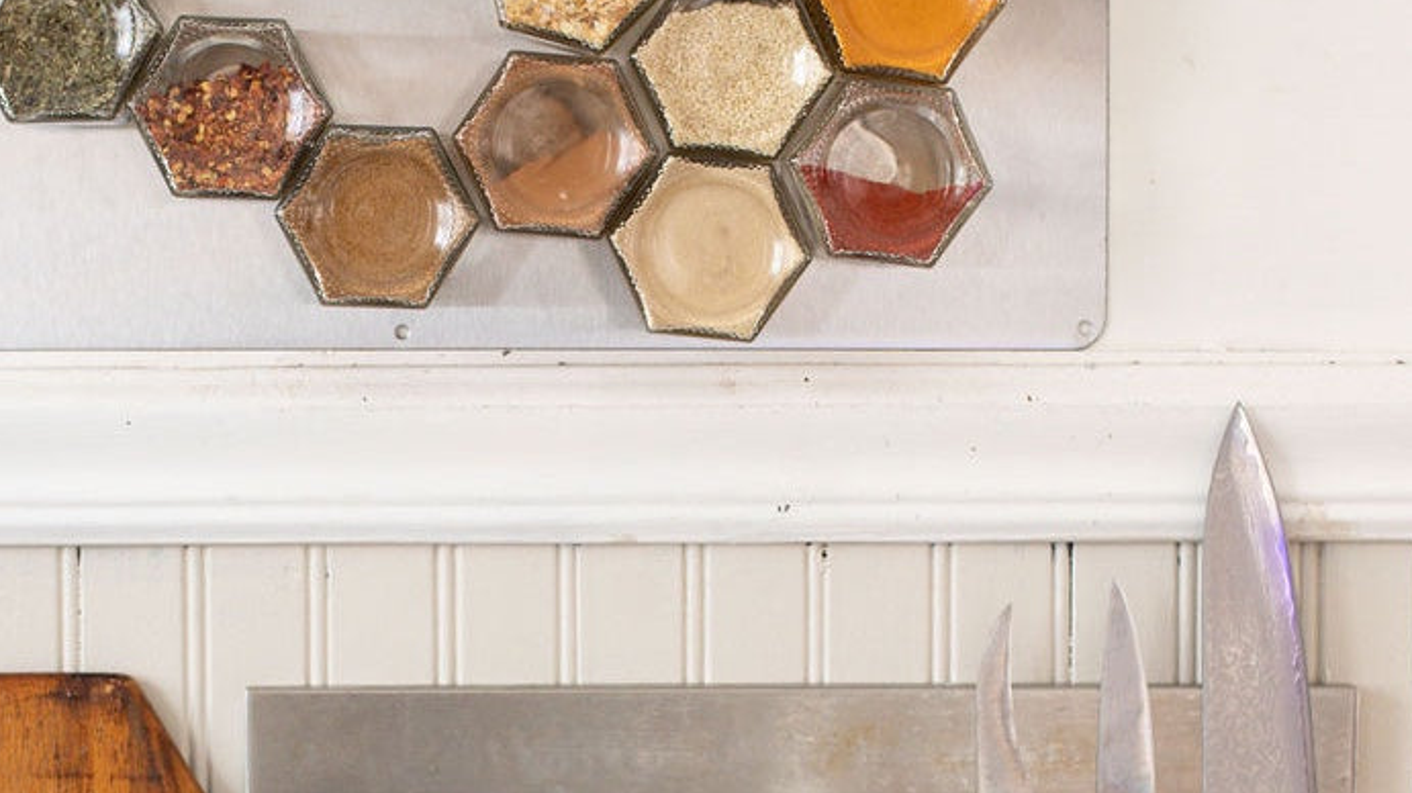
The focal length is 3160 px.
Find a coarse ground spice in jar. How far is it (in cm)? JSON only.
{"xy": [379, 215], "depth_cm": 111.9}
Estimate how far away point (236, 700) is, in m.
1.14
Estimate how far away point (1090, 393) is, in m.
1.13
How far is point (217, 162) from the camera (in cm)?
111.6
